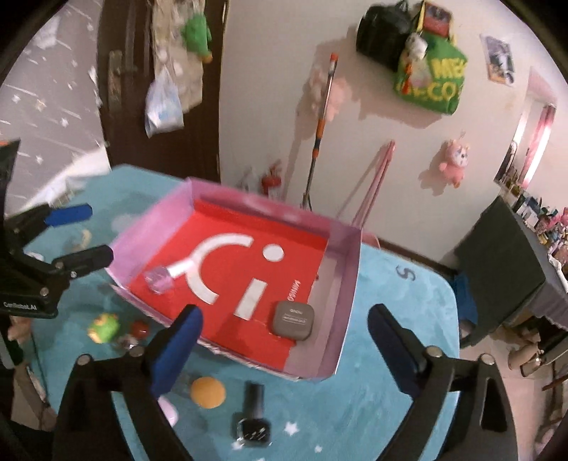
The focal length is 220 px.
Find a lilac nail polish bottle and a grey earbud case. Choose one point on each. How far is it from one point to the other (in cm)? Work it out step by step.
Lilac nail polish bottle: at (160, 280), depth ≈ 26.3 cm
Grey earbud case: at (291, 319), depth ≈ 25.5 cm
Difference in the image plane ≈ 18.3 cm
Depth difference = 26.3 - 25.5 = 0.8 cm
Straight-line distance = √(difference in the image plane² + depth difference²) = √(18.3² + 0.8²) = 18.3 cm
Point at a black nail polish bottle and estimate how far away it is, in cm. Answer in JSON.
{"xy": [252, 414], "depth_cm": 17.5}
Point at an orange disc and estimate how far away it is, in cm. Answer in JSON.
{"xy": [207, 391], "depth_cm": 18.6}
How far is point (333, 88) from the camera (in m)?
0.820
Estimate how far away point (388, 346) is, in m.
0.080
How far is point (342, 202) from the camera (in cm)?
133.3
